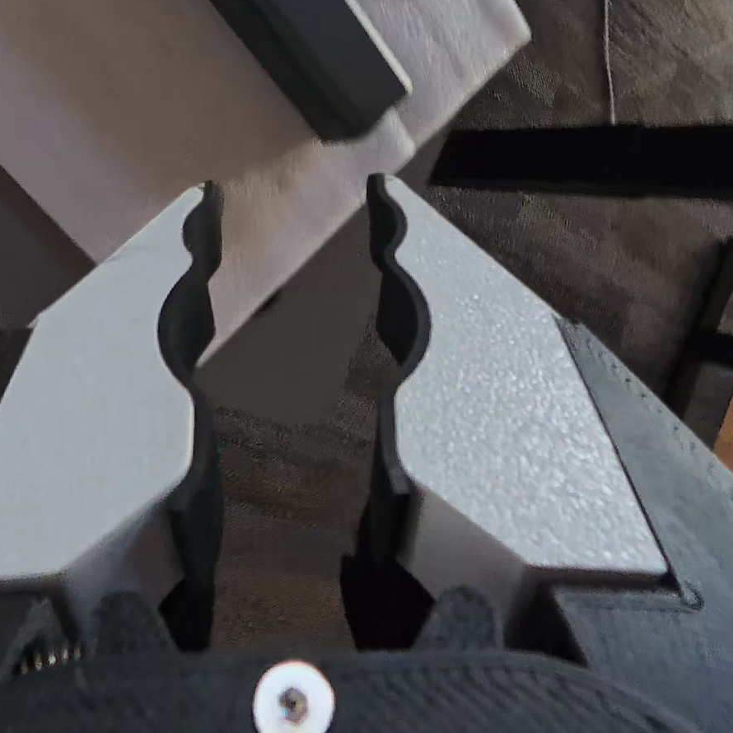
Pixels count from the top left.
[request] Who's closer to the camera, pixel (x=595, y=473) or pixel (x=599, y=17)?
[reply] pixel (x=595, y=473)
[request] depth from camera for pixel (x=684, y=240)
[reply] 1.67m
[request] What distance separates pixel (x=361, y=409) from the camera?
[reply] 1.30m
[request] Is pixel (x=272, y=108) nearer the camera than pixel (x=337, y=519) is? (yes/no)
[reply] yes
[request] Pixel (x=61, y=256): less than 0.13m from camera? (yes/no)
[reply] no
